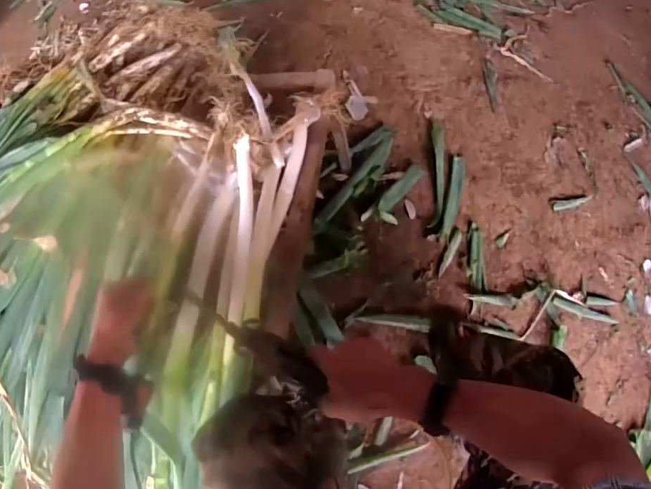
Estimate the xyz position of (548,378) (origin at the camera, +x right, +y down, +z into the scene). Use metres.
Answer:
(0.244, 0.133, 0.403)

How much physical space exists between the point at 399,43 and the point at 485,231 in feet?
1.974

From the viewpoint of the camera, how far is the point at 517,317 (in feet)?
2.876

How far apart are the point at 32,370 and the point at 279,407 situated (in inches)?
14.69

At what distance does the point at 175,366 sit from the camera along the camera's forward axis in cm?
55.4

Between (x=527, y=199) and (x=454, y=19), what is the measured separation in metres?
0.615

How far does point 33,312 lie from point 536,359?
65.8 centimetres

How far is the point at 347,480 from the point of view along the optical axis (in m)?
0.772

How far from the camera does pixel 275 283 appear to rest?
614 millimetres

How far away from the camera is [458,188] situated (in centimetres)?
99.1

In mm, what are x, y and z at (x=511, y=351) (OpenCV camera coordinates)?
(250, 132, 523)

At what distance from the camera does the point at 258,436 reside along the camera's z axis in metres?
0.411

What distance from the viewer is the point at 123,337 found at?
472 mm

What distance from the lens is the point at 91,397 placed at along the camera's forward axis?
0.377 metres

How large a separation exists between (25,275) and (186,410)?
1.015 ft

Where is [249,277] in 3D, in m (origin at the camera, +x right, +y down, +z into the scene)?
(-0.105, 0.046, 0.601)

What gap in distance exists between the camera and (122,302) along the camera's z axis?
1.592 feet

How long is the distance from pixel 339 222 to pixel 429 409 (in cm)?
64.2
